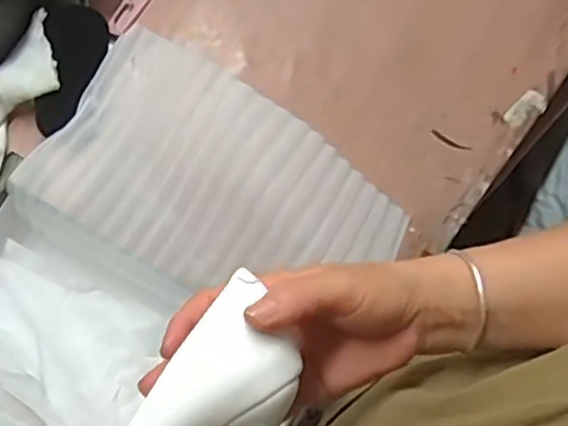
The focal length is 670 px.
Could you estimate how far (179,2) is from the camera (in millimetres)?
702

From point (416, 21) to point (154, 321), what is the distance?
0.413m

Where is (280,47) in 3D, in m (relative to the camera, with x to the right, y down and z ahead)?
(-0.008, -0.166, 0.705)

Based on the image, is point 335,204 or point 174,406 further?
point 335,204

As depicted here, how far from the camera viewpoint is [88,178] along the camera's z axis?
0.534m

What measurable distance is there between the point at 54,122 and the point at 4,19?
0.336 feet

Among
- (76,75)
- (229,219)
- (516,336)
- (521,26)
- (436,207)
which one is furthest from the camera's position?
(521,26)

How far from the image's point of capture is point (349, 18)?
0.726m

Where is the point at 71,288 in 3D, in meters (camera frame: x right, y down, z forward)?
(-0.187, 0.066, 0.564)

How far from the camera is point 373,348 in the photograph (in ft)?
1.237

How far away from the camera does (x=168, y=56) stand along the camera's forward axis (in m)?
0.555

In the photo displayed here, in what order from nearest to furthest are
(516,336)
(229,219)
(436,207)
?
(516,336) < (229,219) < (436,207)

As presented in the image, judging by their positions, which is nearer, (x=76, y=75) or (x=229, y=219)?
(x=229, y=219)

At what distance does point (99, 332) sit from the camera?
558 millimetres

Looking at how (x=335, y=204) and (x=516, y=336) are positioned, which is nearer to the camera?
(x=516, y=336)

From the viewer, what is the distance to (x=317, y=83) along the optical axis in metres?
0.706

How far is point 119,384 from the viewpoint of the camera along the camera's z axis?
0.542 meters

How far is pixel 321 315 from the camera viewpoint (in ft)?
1.147

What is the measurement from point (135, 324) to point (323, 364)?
231 mm

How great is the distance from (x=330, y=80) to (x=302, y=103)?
3.6 cm

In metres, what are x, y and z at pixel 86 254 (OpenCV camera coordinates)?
(-0.168, 0.035, 0.551)

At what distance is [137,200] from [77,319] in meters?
0.125

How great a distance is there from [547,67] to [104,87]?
44.8 centimetres
